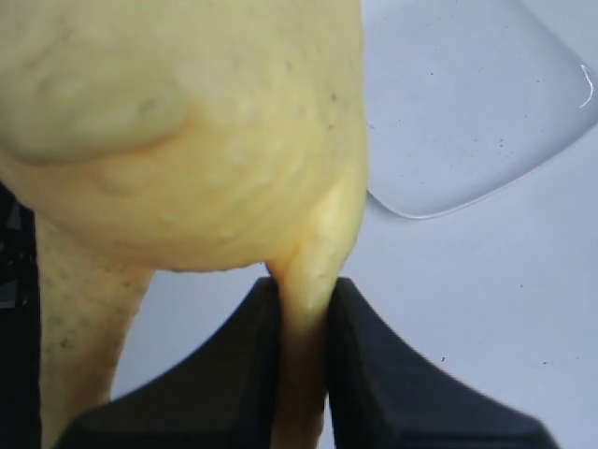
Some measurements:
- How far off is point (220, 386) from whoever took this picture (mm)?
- 66 millimeters.
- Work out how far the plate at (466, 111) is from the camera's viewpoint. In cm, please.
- 42.9 centimeters.
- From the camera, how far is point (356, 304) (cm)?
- 9.9 centimeters.
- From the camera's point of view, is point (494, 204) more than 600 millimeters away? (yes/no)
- No.
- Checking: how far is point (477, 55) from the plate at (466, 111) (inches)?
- 2.6 inches.
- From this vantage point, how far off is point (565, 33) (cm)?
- 45.6 centimeters.
